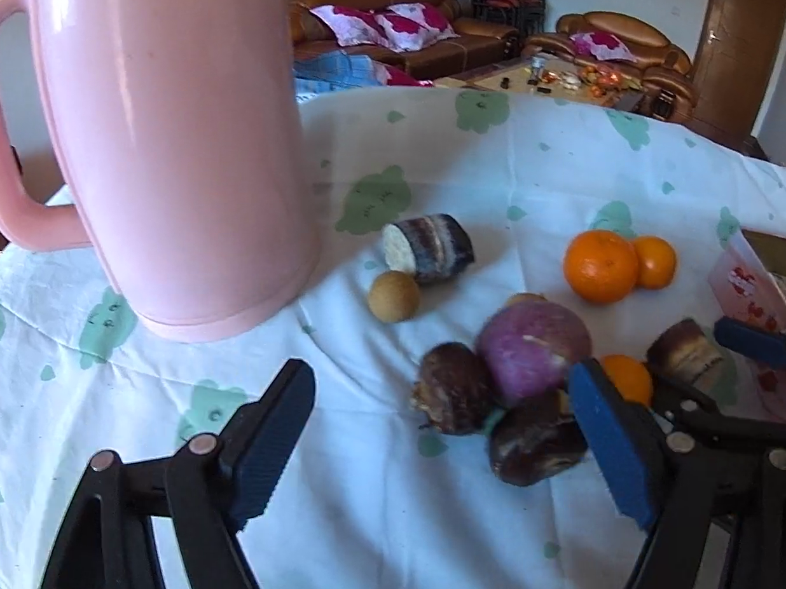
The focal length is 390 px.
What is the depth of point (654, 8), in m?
2.94
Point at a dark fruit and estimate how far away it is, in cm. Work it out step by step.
Location: (453, 389)
Edges: (422, 361), (486, 417)
Size in pixels = √((486 − 422)² + (417 − 361)²) = 85 px
Actual size ≈ 3.7 cm
Distance = focal length × actual size / size in pixels = 390 × 3.7 / 85 = 17.0 cm
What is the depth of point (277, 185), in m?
0.18
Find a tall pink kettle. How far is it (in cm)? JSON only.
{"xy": [199, 180], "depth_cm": 14.0}
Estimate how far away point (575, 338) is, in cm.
14.9
